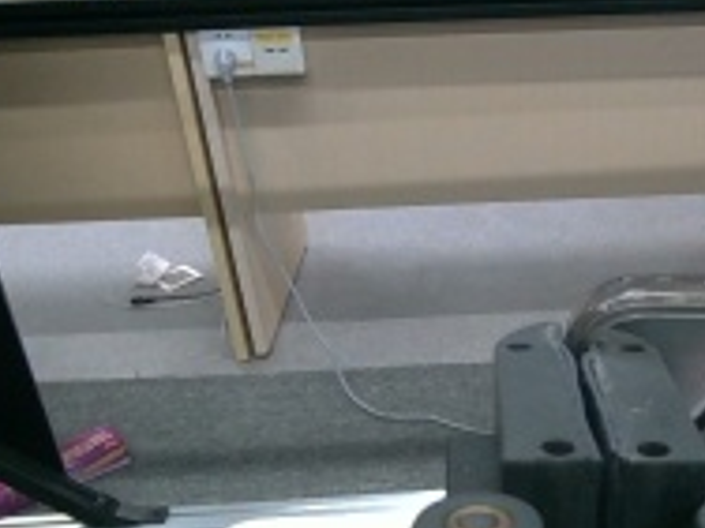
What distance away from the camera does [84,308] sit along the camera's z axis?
2104mm

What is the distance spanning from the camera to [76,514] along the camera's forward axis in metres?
1.335

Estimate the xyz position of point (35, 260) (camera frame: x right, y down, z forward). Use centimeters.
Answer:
(-83.2, -0.1, 238.1)

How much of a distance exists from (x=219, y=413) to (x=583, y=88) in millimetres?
935

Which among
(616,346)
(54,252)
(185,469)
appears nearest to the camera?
(616,346)

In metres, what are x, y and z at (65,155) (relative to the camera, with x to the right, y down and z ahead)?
(-0.516, -0.195, 1.643)

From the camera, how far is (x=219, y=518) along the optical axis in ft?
4.393

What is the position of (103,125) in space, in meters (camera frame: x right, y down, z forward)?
(-0.438, -0.246, 1.604)

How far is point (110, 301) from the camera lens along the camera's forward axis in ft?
6.987

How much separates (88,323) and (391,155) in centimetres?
89.2

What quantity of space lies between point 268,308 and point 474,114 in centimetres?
65.4

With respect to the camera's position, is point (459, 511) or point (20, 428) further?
point (20, 428)

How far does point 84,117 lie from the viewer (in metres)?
1.604

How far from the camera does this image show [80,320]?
2.055 meters

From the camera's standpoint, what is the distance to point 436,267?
209.7 cm

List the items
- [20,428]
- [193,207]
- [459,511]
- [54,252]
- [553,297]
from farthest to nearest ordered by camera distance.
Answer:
[54,252] → [553,297] → [193,207] → [20,428] → [459,511]

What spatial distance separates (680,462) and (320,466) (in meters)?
1.438

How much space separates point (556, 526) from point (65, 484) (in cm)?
137.1

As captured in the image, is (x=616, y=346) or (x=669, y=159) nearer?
(x=616, y=346)

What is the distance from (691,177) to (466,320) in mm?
598

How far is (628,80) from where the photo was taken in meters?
1.455

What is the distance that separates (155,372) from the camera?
180.5 centimetres

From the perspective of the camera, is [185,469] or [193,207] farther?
[193,207]
